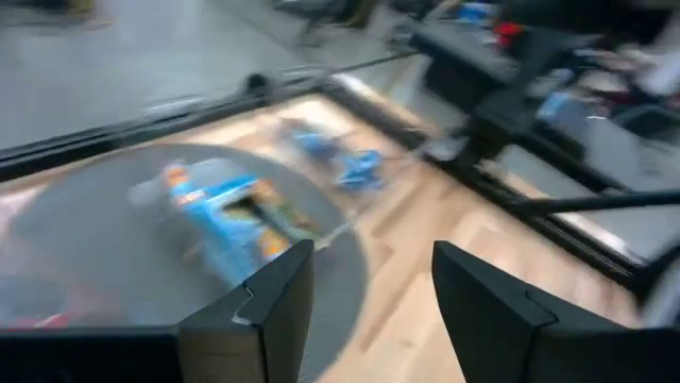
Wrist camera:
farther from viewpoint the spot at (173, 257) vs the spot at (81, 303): The spot at (173, 257).
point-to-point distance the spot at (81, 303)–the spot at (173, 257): 0.089 metres.
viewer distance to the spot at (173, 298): 0.341 metres.
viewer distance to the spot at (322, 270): 0.431 metres.
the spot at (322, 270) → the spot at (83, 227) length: 0.268 metres.
